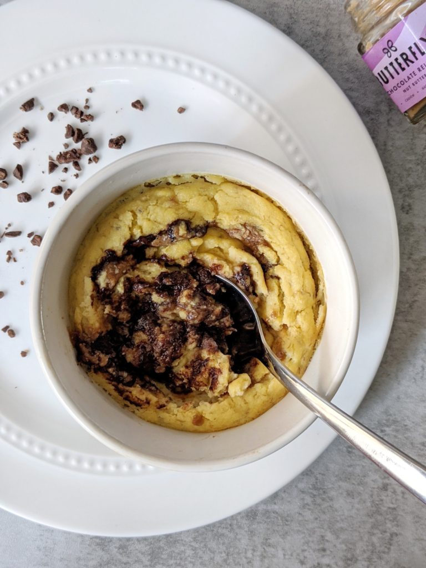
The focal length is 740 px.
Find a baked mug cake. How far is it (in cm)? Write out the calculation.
Position in the image: (187, 308)
Edge pixels: (137, 415), (246, 187)
Apparent size = √((246 - 137)² + (415 - 187)²) = 253 px
Real size ≈ 8.5 cm
Distance = focal length × real size / apparent size = 740 × 8.5 / 253 = 24.9 cm
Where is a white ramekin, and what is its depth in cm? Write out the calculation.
Position in the image: (123, 420)
Edge pixels: (91, 433), (296, 179)
Apparent size = √((296 - 91)² + (433 - 179)²) = 326 px
Real size ≈ 10.3 cm
Distance = focal length × real size / apparent size = 740 × 10.3 / 326 = 23.4 cm
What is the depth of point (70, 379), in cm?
23.5
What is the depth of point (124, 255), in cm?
24.9
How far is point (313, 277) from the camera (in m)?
0.252
